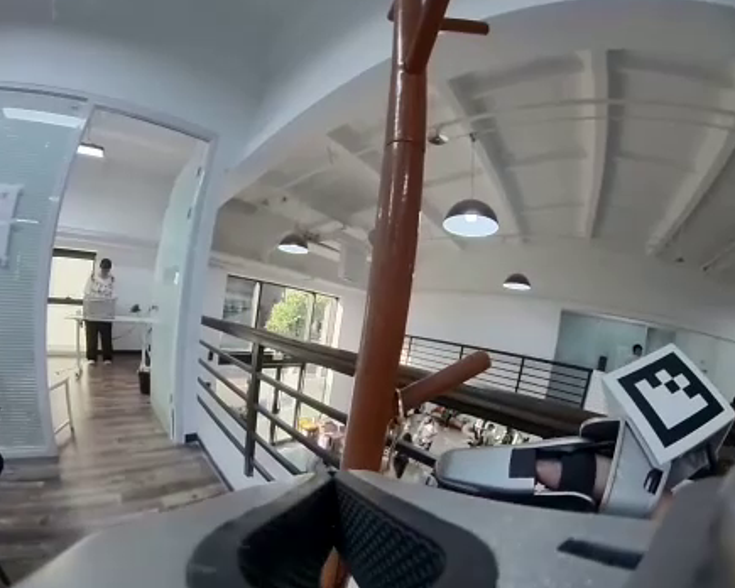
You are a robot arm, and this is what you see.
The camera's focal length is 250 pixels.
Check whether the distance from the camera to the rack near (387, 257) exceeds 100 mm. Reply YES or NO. YES
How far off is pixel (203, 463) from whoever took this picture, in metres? about 1.312 m
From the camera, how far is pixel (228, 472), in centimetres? about 122.2 cm
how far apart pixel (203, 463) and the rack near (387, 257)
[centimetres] about 201.4 cm
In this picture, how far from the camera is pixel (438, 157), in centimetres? about 364.0 cm
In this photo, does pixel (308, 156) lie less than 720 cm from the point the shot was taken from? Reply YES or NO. YES
